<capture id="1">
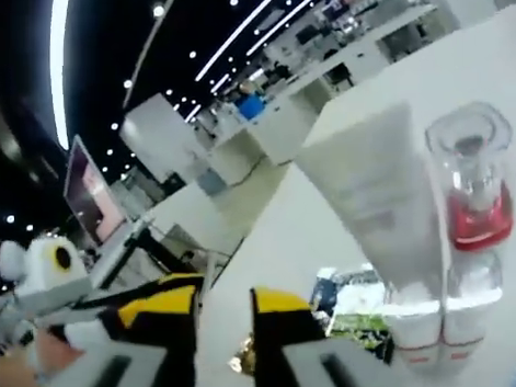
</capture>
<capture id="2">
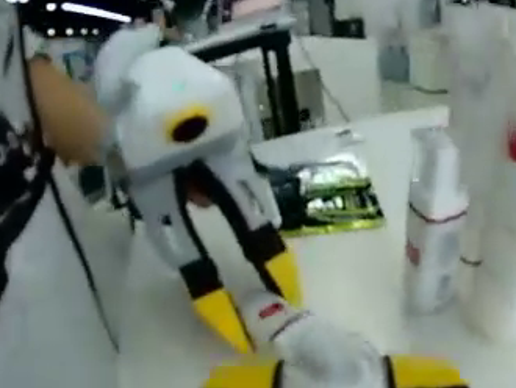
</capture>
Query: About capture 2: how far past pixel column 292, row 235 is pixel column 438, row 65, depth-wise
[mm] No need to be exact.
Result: 2566 mm
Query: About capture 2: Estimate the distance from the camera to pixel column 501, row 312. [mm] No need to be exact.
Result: 139 mm
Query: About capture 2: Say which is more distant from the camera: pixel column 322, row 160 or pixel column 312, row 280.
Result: Pixel column 322, row 160
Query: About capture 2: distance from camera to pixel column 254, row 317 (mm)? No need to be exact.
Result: 179 mm
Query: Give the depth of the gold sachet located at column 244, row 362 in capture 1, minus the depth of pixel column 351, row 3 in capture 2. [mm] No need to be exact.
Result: -3439 mm
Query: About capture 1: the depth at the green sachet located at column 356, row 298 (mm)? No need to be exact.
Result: 212 mm
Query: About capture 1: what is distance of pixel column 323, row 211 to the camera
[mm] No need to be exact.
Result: 388 mm
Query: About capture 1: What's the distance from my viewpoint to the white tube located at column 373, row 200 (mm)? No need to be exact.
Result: 93 mm
